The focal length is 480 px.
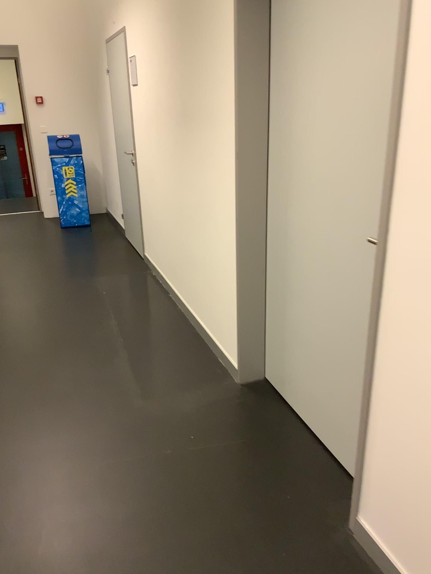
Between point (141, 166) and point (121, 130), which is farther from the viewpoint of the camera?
point (121, 130)

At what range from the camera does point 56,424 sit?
229 centimetres

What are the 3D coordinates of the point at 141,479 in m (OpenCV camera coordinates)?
(-0.30, 0.81, 1.95)

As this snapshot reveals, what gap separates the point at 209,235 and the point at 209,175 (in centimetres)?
34

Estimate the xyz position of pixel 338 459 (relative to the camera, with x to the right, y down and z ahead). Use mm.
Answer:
(518, 746, 1986)

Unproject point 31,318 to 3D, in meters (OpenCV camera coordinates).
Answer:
(-1.32, 0.27, 3.44)

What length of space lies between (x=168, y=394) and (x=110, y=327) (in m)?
0.93

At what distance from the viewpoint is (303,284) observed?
2074 millimetres

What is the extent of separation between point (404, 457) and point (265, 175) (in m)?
1.36

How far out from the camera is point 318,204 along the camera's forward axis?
186 centimetres

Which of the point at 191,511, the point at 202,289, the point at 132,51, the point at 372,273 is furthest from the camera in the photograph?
the point at 132,51

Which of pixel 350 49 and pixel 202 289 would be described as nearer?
pixel 350 49

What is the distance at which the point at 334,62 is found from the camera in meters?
1.64

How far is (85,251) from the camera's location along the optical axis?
16.4 feet

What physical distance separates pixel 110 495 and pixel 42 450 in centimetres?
44

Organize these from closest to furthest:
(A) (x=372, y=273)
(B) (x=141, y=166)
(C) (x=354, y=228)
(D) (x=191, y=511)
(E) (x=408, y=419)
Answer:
(E) (x=408, y=419)
(A) (x=372, y=273)
(C) (x=354, y=228)
(D) (x=191, y=511)
(B) (x=141, y=166)

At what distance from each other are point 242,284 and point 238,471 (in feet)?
2.95

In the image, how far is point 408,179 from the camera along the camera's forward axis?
1.19 metres

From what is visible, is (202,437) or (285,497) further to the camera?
(202,437)

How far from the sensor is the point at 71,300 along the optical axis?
148 inches

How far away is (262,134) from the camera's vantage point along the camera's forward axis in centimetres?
217

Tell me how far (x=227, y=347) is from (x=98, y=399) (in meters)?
0.75

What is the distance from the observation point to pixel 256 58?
6.78 ft
